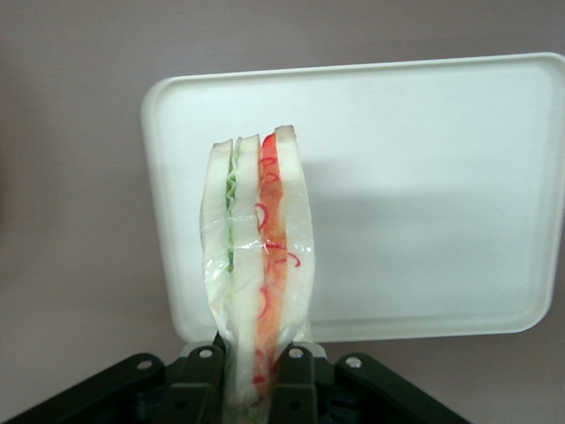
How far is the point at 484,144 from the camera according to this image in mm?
313

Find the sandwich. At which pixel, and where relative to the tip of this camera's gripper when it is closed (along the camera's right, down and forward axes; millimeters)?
[259, 265], offset (2, -33, -25)

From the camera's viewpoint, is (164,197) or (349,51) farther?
(164,197)

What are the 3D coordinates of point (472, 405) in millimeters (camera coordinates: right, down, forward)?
(212, 213, 383)

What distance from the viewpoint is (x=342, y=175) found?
32.4cm

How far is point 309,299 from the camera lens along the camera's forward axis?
0.447ft

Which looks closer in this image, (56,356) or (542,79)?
(542,79)

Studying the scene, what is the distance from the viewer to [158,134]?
0.32 meters

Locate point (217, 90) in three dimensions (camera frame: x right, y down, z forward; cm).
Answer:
(-6.1, -11.3, 30.7)

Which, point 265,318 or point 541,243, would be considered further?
point 541,243

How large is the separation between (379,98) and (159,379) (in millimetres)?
282

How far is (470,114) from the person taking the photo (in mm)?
308

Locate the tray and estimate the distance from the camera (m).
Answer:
(425, 194), 0.326 m

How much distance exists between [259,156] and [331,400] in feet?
0.37

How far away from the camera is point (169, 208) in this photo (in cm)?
33.5

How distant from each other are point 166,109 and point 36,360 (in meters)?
0.32

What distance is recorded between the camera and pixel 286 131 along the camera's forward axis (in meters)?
0.18

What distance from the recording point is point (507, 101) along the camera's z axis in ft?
1.00

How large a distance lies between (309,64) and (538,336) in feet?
1.20
